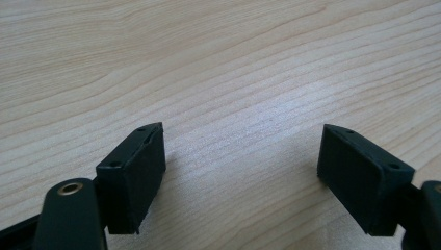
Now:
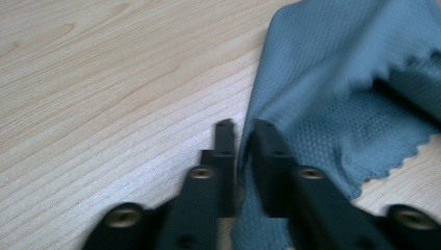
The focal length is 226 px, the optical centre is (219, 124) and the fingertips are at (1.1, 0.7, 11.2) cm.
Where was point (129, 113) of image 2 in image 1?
[282, 40]
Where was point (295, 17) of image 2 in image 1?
out of view
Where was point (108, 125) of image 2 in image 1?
[264, 48]
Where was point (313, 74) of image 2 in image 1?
out of view
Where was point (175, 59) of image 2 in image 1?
[320, 2]
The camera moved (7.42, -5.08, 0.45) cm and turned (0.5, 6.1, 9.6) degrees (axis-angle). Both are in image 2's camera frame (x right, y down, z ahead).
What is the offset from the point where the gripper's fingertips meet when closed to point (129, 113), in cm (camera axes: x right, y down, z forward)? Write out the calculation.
Match in image 1: (282, 40)
Lens distortion: small
Corrected for the turn = (282, 40) rotated by (-0.5, -6.1, -9.6) degrees = (242, 37)
Shift in x = 242 - 129 = 113 px
Pixels from centre = 242 - 219 = 23 px
Depth = (focal length * move right - pixels from centre * move ahead) / shift = (226 * 7.42 - 23 * 0.45) / 113 = (1676.92 - 10.35) / 113 = 1666.57 / 113 = 14.7 cm
Right of the camera = (x - centre x) * depth / focal length = (129 - 219) * 14.7 / 226 = -5.9 cm
Down from the camera = (y - centre y) * depth / focal length = (113 - 124) * 14.7 / 226 = -0.7 cm
From the fingertips = (right, down, depth) - fingertips = (-5.9, -0.7, 14.7) - (1.1, 0.7, 11.2) = (-7.0, -1.4, 3.5) cm
Would closing now pinch that exact spot? no
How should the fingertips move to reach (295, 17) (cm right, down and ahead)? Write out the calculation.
Match in image 1: out of view, so can't triangulate
Estimated depth ~ 16.9 cm
Right of the camera ~ 5.8 cm
Down from the camera ~ -8.1 cm
From the fingertips = (right, down, depth) - fingertips = (5.8, -8.1, 16.9) - (1.1, 0.7, 11.2) = (4.7, -8.8, 5.7) cm
Would closing now pinch that exact spot? no
